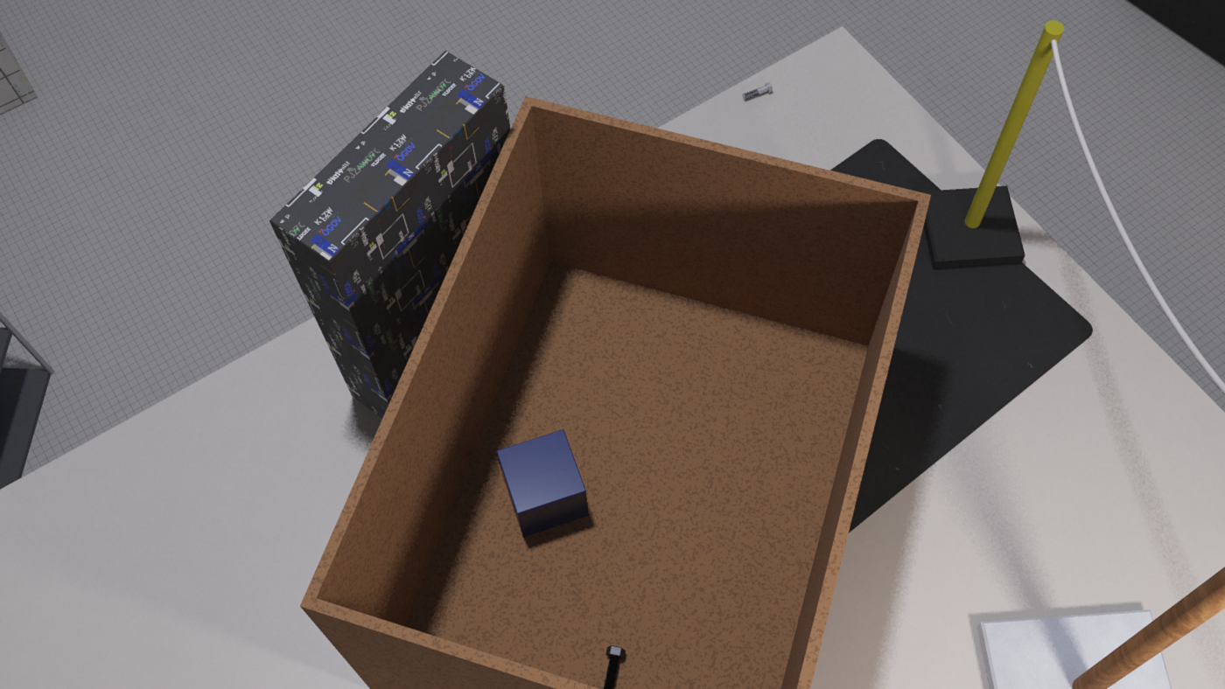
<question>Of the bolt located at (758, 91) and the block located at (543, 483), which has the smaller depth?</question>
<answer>The block</answer>
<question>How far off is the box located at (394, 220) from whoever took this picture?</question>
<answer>About 84.5 cm</answer>
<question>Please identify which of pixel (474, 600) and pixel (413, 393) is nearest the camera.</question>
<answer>Pixel (413, 393)</answer>
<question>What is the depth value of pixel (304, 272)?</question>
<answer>About 86.1 cm</answer>
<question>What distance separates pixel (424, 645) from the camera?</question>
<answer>About 73.5 cm</answer>
